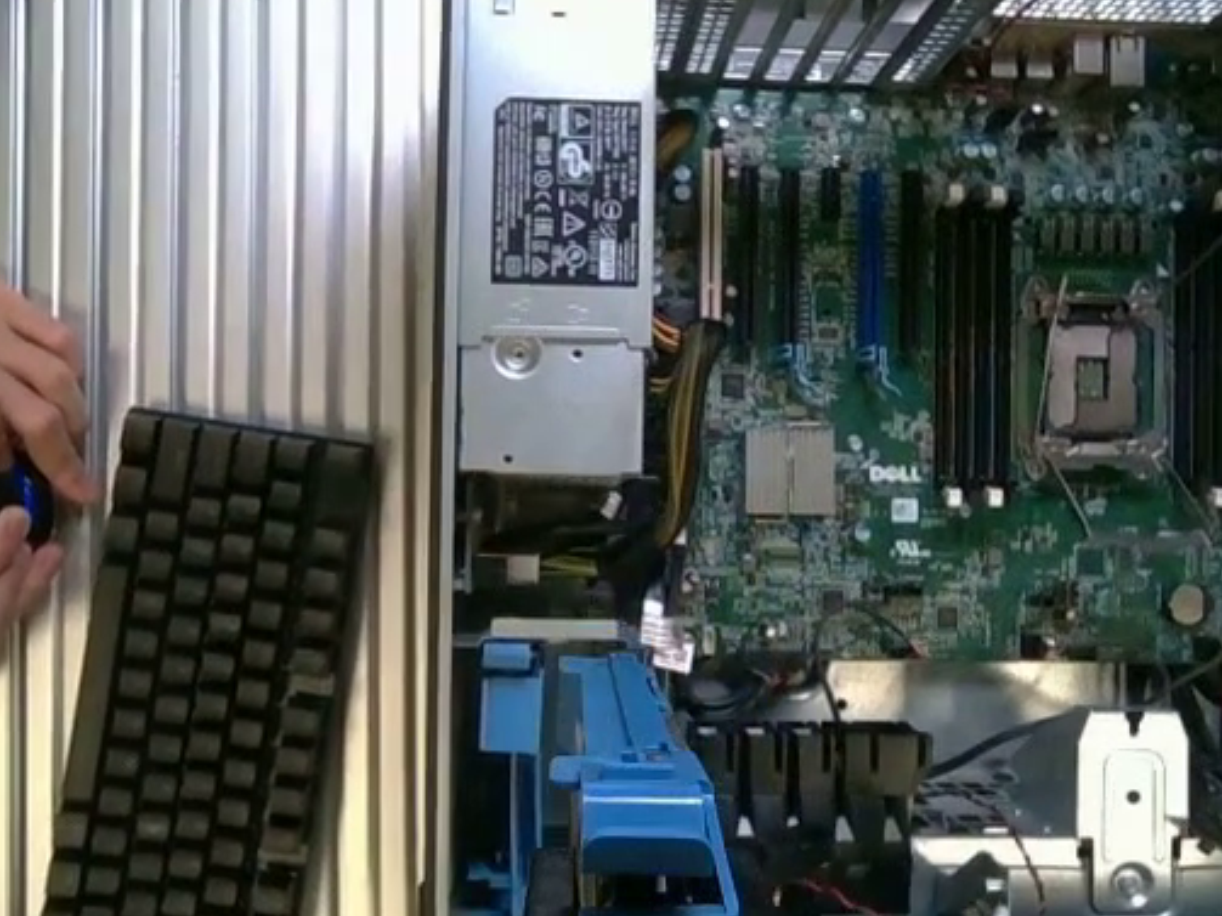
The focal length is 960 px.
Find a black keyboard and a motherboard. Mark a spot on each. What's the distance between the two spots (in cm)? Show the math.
Black keyboard: pixel (219, 613), depth ~ 45.3 cm
Motherboard: pixel (987, 426), depth ~ 47.7 cm
Difference in the image plane ~ 38.6 cm
Depth difference = 47.7 - 45.3 = 2.4 cm
Total distance = sqrt(difference in the image plane**2 + depth difference**2) = sqrt(38.6**2 + 2.4**2) = 38.7 cm
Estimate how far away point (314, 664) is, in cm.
45.4
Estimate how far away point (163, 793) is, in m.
0.450
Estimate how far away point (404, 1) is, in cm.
48.9
